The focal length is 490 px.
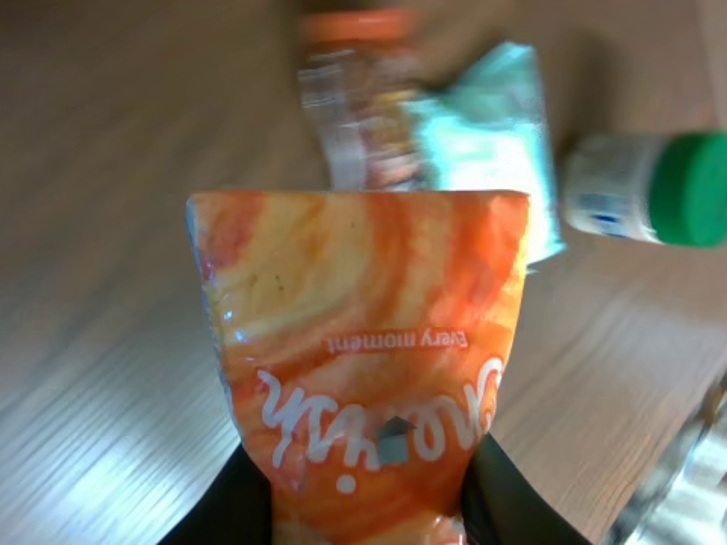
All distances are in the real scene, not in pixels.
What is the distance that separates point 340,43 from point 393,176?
2.60 inches

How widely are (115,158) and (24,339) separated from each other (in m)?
0.081

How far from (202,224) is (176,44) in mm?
172

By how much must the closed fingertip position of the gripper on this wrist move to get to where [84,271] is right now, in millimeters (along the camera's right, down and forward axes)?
(-113, -35, 104)

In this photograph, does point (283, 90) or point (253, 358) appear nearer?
point (253, 358)

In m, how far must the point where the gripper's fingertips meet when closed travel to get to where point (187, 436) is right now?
0.167

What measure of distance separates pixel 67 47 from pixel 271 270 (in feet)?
0.578

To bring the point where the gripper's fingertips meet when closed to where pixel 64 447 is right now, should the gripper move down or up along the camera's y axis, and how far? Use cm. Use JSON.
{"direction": "down", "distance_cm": 4.0}

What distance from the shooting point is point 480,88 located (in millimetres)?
271

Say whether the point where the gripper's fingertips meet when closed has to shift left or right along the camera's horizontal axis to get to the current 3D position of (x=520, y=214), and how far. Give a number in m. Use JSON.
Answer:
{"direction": "right", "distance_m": 0.025}

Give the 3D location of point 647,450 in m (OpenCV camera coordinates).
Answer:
(0.263, 0.165, 0.458)

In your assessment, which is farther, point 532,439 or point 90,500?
point 532,439

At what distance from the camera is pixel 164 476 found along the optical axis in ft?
0.759

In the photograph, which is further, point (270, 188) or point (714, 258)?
point (714, 258)

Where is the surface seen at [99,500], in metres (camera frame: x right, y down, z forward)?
(-0.119, 0.103, 0.218)

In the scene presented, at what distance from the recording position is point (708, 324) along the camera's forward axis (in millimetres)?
475

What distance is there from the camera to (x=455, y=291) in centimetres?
7.0

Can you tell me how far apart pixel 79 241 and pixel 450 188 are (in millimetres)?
171

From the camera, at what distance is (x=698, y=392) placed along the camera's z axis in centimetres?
48.9

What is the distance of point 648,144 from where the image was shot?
28.8 cm

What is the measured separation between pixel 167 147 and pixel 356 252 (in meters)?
0.171

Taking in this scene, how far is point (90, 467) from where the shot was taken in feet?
0.699

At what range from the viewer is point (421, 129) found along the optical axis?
0.249 metres

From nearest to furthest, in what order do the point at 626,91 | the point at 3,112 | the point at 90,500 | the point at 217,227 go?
the point at 217,227
the point at 3,112
the point at 90,500
the point at 626,91

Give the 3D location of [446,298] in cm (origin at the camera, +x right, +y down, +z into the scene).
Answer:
(1.2, 0.4, 6.9)

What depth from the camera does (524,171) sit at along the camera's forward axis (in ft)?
0.880

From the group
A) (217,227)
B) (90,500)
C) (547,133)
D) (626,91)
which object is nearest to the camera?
(217,227)
